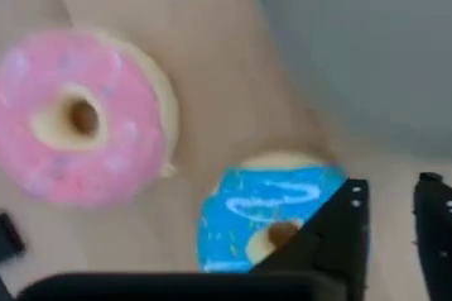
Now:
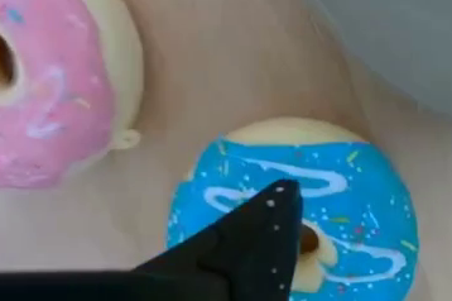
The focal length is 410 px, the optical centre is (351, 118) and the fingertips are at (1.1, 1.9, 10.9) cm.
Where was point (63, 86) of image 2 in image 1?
[134, 136]
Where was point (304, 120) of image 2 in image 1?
[291, 152]
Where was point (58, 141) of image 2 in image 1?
[127, 172]
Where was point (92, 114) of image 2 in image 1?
[150, 153]
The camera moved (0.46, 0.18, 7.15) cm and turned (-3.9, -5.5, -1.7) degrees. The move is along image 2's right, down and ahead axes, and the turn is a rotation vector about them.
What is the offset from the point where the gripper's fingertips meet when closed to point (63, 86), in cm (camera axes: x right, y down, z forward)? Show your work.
In image 1: (134, 136)
Lens distortion: small
Corrected for the turn = (134, 136) rotated by (3.9, 5.5, 1.7) degrees = (182, 102)
Shift in x = 182 − 63 = 119 px
Pixels from centre = 182 − 351 = -169 px
Depth = (focal length × move right − pixels from centre × move ahead) / shift = (410 × 0.46 − (-169) × 7.15) / 119 = (188.6 − (-1208.35)) / 119 = 1396.95 / 119 = 11.7 cm
Right of the camera = (x − centre x) × depth / focal length = (63 − 351) × 11.7 / 410 = -8.2 cm
Down from the camera = (y − centre y) × depth / focal length = (86 − 118) × 11.7 / 410 = -0.9 cm
Offset = (right, down, depth) − fingertips = (-8.2, -0.9, 11.7) − (1.1, 1.9, 10.9) = (-9.3, -2.8, 0.8) cm
Between the fingers? no
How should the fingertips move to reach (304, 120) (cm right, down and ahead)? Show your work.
In image 1: (291, 152)
Lens distortion: small
Corrected for the turn = (291, 152) rotated by (3.9, 5.5, 1.7) degrees = (330, 123)
Shift in x = 330 − 304 = 26 px
Pixels from centre = 330 − 351 = -21 px
Depth = (focal length × move right − pixels from centre × move ahead) / shift = (410 × 0.46 − (-21) × 7.15) / 26 = (188.6 − (-150.15)) / 26 = 338.75 / 26 = 13.0 cm
Right of the camera = (x − centre x) × depth / focal length = (304 − 351) × 13.0 / 410 = -1.5 cm
Down from the camera = (y − centre y) × depth / focal length = (120 − 118) × 13.0 / 410 = 0.1 cm
Offset = (right, down, depth) − fingertips = (-1.5, 0.1, 13.0) − (1.1, 1.9, 10.9) = (-2.6, -1.8, 2.1) cm
Between the fingers? no
